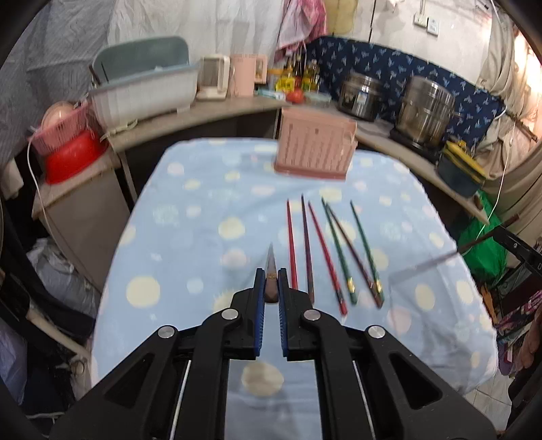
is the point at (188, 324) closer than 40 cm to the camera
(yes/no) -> yes
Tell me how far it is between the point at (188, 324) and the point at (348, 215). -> approximately 35.3 cm
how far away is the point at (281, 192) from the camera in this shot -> approximately 43.6 cm
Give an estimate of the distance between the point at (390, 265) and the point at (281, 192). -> approximately 26.3 cm
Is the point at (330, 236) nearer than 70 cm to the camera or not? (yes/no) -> yes
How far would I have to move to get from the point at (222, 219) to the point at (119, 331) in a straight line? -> approximately 25.5 cm
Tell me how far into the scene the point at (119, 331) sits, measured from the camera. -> approximately 19.0 cm
